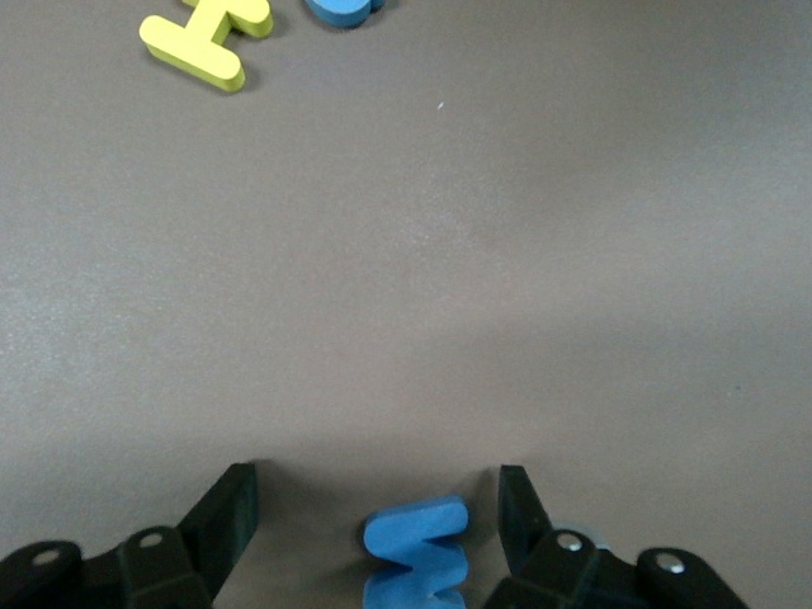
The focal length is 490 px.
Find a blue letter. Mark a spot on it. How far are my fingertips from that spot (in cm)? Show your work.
Where the fingertips would meet: at (379, 495), depth ~ 16.4 cm
Blue letter: at (416, 551), depth ~ 14.6 cm
Ahead = object depth - fingertip depth = 14.6 - 16.4 = -1.8 cm
Right of the fingertips ~ 1.2 cm
Down from the fingertips ~ 1.0 cm
Straight-line distance = sqrt(ahead**2 + right**2 + down**2) = sqrt((-1.8)**2 + 1.2**2 + 1.0**2) = 2.4 cm
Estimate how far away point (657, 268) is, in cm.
16.7
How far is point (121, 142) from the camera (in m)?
0.152
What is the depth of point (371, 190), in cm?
15.9
